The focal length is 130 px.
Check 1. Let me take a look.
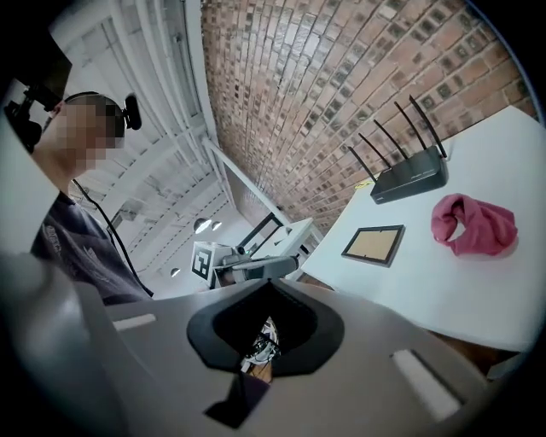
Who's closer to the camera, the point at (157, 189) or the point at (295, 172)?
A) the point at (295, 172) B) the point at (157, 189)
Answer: A)
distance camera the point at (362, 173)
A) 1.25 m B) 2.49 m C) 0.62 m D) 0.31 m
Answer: C)
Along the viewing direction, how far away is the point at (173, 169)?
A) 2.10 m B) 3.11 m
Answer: A)
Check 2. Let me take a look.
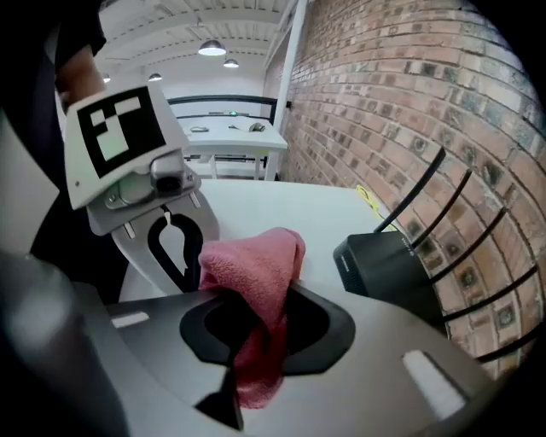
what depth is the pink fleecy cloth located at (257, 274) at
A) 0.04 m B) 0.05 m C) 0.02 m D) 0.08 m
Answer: D)
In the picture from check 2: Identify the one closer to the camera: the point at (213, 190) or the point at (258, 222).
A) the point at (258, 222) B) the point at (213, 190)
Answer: A)
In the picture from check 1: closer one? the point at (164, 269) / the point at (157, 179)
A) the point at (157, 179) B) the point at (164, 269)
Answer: A)
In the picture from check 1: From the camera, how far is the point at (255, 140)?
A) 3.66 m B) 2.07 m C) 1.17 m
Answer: C)
